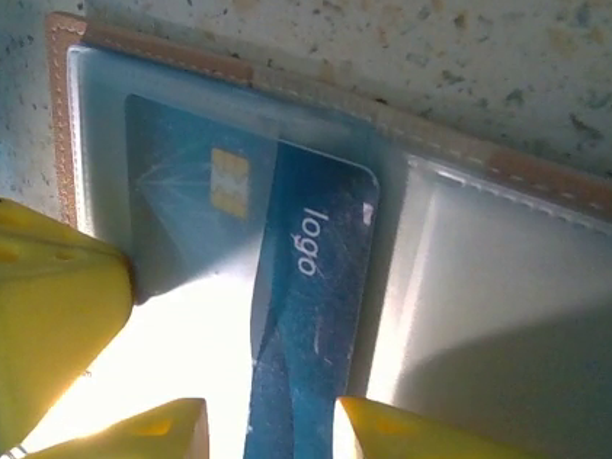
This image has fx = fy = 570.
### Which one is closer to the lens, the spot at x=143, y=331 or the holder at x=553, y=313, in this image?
holder at x=553, y=313

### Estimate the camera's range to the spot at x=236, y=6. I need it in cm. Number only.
9.6

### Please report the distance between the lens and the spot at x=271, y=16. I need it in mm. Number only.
93

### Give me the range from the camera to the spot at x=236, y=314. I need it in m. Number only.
0.112

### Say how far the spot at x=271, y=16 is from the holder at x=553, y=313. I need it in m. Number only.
0.062

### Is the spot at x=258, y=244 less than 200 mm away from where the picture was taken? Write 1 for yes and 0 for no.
1

